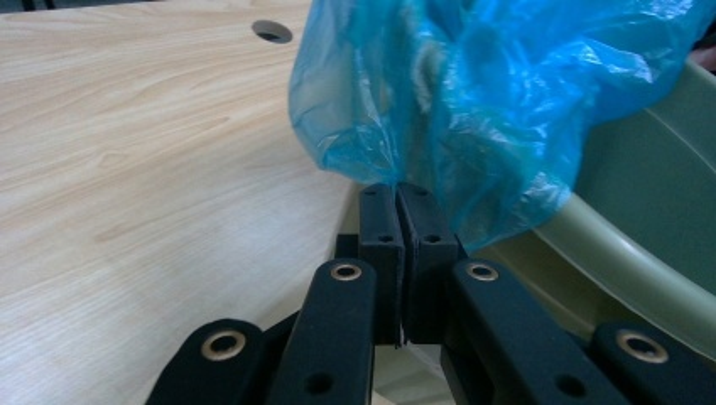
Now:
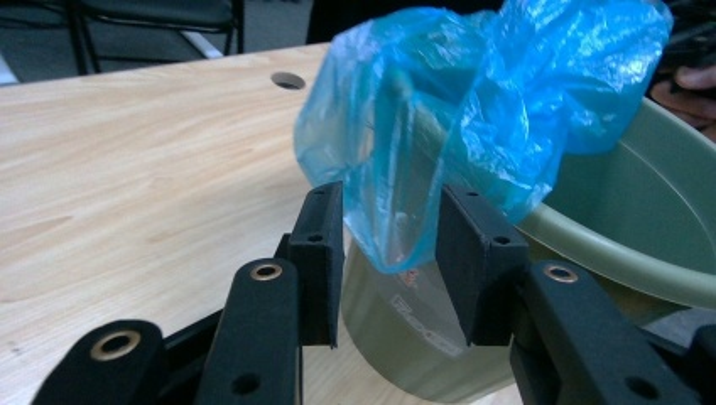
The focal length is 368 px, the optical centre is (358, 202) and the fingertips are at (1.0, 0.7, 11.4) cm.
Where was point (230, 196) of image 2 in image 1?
[201, 179]
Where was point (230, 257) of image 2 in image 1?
[202, 259]
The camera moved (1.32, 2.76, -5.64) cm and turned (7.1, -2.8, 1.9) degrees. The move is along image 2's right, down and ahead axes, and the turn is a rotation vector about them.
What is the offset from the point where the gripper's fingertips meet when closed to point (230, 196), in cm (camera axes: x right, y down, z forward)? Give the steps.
In image 1: (201, 179)
Lens distortion: small
Corrected for the turn = (201, 179) rotated by (-7.1, 2.8, -1.9) degrees = (222, 229)
Disparity in y = 229 - 196 = 33 px
Pixels from centre = 229 - 202 = 27 px
Depth = (focal length * move down - pixels from centre * move ahead) / disparity = (368 * 2.76 - 27 * (-5.64)) / 33 = (1015.68 - (-152.28)) / 33 = 1167.96 / 33 = 35.4 cm
Right of the camera = (x - centre x) * depth / focal length = (230 - 358) * 35.4 / 368 = -12.3 cm
Down from the camera = (y - centre y) * depth / focal length = (196 - 202) * 35.4 / 368 = -0.6 cm
From the fingertips = (right, down, depth) - fingertips = (-12.3, -0.6, 35.4) - (1.0, 0.7, 11.4) = (-13.3, -1.3, 24.0) cm
Between the fingers? no
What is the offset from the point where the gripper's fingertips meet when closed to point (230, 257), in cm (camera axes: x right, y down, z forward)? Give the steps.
In image 1: (202, 259)
Lens distortion: small
Corrected for the turn = (202, 259) rotated by (-7.1, 2.8, -1.9) degrees = (222, 310)
Disparity in y = 310 - 257 = 53 px
Pixels from centre = 310 - 202 = 108 px
Depth = (focal length * move down - pixels from centre * move ahead) / disparity = (368 * 2.76 - 108 * (-5.64)) / 53 = (1015.68 - (-609.12)) / 53 = 1624.8 / 53 = 30.7 cm
Right of the camera = (x - centre x) * depth / focal length = (230 - 358) * 30.7 / 368 = -10.7 cm
Down from the camera = (y - centre y) * depth / focal length = (257 - 202) * 30.7 / 368 = 4.6 cm
From the fingertips = (right, down, depth) - fingertips = (-10.7, 4.6, 30.7) - (1.0, 0.7, 11.4) = (-11.7, 3.9, 19.3) cm
Between the fingers? no
